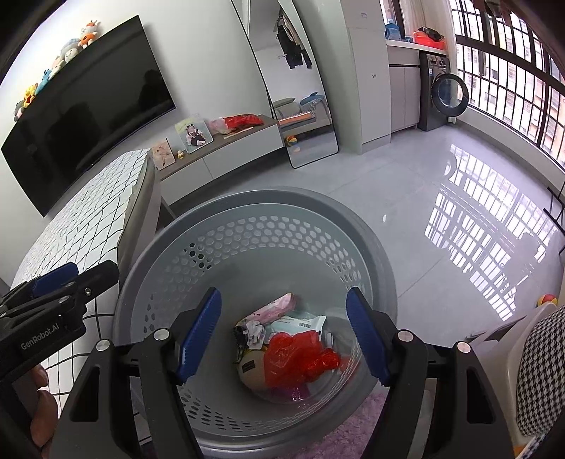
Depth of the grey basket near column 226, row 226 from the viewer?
Somewhere near 27.0 cm.
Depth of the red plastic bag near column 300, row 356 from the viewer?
Somewhere near 25.8 cm.
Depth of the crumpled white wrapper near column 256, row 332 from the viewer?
Somewhere near 34.5 cm.
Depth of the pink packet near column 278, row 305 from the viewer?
Somewhere near 36.6 cm.
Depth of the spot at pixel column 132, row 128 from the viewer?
Somewhere near 100.6 cm.
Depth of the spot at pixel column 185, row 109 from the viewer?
Somewhere near 114.2 cm.
